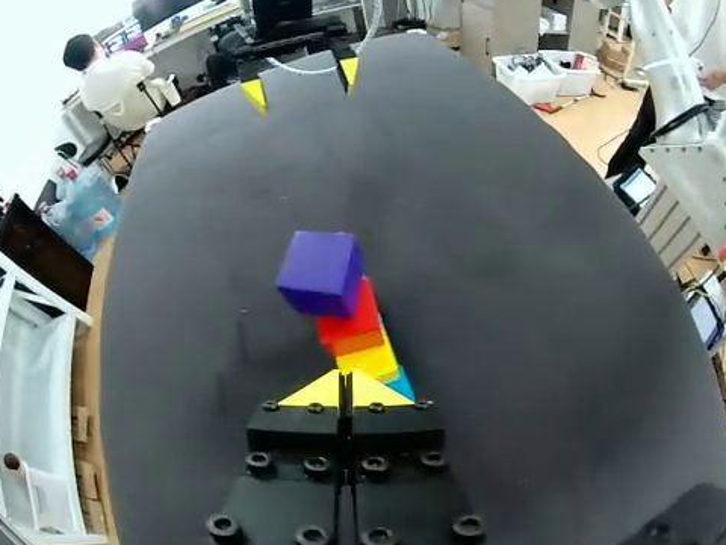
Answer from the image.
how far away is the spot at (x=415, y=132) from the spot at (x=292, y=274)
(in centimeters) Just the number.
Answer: 33.8
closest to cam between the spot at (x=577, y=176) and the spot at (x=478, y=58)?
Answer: spot at (x=577, y=176)
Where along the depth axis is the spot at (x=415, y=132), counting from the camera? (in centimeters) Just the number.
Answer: 39.7
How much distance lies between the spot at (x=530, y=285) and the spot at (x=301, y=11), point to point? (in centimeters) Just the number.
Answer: 38.0
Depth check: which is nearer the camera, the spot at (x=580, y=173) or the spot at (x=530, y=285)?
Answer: spot at (x=530, y=285)
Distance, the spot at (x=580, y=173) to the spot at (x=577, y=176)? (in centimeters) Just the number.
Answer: 0.9
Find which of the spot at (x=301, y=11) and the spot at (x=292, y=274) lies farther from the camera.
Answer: spot at (x=301, y=11)
